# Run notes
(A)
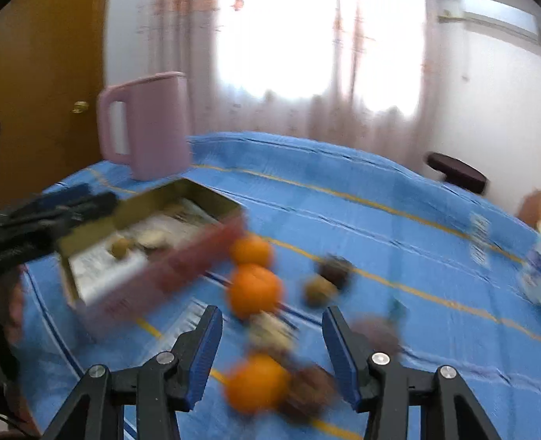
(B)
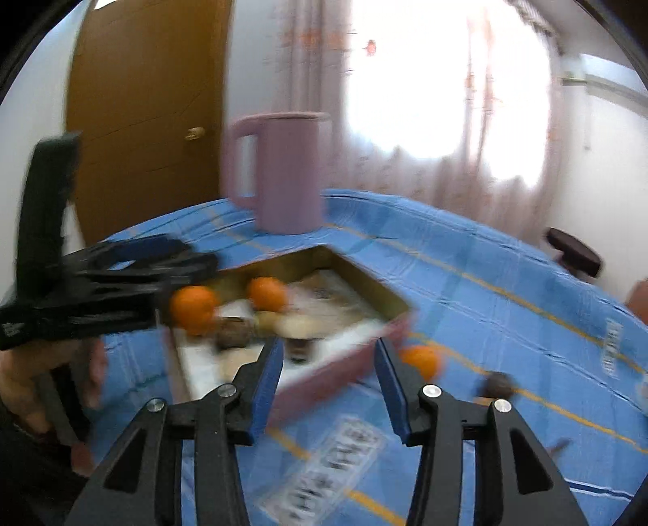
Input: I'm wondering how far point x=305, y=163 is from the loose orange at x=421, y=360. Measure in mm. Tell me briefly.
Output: It's about 345 millimeters.
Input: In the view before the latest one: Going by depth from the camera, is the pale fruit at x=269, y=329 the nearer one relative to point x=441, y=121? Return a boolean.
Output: true
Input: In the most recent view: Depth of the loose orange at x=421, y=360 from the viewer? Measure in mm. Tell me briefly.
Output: The camera is 179 millimeters from the loose orange at x=421, y=360.
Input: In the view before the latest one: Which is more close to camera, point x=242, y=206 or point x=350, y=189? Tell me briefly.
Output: Point x=242, y=206 is closer.
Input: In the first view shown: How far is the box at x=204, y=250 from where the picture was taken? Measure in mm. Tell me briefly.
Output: Close to 222 millimeters.
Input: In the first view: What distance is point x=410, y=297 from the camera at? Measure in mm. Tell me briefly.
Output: The depth is 208 millimeters.
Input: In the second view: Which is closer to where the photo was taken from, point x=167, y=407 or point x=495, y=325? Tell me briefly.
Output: The nearer one is point x=167, y=407.
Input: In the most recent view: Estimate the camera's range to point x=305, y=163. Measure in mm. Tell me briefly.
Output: It's roughly 382 millimeters from the lens.
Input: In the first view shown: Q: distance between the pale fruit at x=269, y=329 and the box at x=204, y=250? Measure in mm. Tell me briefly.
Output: Roughly 106 millimeters.
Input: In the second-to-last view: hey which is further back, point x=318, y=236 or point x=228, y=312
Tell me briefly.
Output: Point x=318, y=236, I'd say.
